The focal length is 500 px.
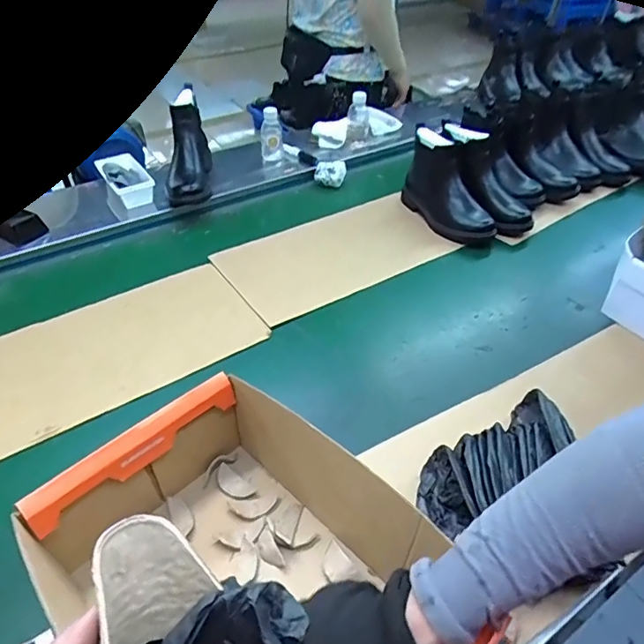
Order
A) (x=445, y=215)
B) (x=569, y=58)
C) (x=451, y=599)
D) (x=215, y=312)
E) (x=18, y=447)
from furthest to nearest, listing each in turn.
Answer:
(x=569, y=58) → (x=445, y=215) → (x=215, y=312) → (x=18, y=447) → (x=451, y=599)

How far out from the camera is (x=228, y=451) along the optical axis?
514 mm

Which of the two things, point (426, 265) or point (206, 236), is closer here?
point (426, 265)

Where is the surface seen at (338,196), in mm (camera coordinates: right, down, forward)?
(40, -309, 1222)

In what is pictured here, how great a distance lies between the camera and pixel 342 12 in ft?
4.609

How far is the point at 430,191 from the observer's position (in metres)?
1.034

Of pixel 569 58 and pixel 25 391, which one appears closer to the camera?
pixel 25 391

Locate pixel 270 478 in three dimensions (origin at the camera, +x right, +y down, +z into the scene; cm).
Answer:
(-5.2, 15.7, 49.8)

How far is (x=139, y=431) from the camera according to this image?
425 millimetres

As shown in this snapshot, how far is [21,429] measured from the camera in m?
0.680

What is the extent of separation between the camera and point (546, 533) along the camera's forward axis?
0.893 feet

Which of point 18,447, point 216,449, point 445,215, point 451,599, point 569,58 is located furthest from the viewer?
point 569,58

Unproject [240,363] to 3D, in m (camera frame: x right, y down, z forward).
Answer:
(-0.129, 0.066, 0.787)

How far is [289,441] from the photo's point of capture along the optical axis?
0.463 m

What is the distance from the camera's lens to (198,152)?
3.634ft

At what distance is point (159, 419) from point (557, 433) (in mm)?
407

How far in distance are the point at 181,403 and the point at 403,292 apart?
49.9 centimetres

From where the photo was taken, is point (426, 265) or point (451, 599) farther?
point (426, 265)

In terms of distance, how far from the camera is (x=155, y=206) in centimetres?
108.8

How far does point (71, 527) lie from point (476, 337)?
2.056 feet

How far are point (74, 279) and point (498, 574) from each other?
97.8 centimetres

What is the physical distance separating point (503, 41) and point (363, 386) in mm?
1277

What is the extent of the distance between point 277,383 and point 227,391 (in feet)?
1.088
